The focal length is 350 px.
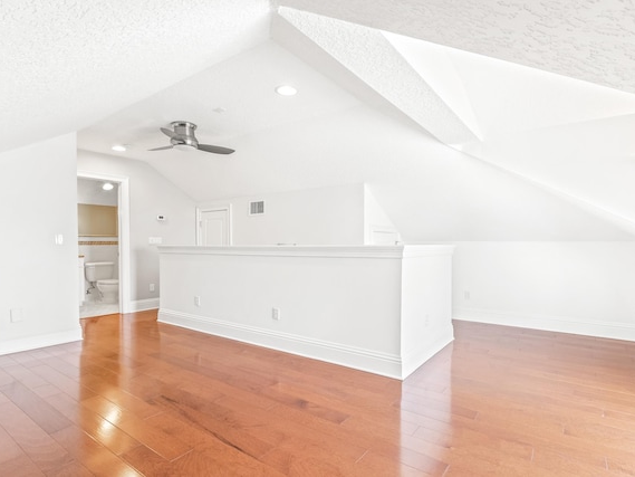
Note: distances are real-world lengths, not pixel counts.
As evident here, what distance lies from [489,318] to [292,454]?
12.8 feet

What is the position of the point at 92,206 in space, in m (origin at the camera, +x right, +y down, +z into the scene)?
(-4.62, -0.67, 7.36)

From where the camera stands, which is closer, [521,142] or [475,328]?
[521,142]

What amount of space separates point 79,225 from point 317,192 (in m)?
5.16

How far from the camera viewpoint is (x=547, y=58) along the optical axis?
1.26 metres

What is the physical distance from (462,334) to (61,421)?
3.89 metres

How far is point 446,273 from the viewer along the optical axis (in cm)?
391

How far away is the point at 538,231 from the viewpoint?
4.32 metres

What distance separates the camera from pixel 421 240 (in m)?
5.37

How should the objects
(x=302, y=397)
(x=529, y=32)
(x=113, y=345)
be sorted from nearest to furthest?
1. (x=529, y=32)
2. (x=302, y=397)
3. (x=113, y=345)

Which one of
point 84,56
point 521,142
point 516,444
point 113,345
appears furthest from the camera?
point 113,345

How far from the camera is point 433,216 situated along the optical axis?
4.81m

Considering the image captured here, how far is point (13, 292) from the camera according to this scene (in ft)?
12.0

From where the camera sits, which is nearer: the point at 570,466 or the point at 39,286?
the point at 570,466

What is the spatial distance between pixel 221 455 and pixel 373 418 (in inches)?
36.1

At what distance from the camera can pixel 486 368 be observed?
3.08 metres

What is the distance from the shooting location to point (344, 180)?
191 inches

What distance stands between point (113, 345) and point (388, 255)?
3.09 metres

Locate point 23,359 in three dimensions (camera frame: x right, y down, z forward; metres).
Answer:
(-2.79, 1.15, 3.43)

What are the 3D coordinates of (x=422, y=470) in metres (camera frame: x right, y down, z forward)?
(0.51, 1.12, 1.68)

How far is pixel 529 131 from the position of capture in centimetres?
298

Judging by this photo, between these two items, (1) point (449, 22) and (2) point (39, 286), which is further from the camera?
(2) point (39, 286)

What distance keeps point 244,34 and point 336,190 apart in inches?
126
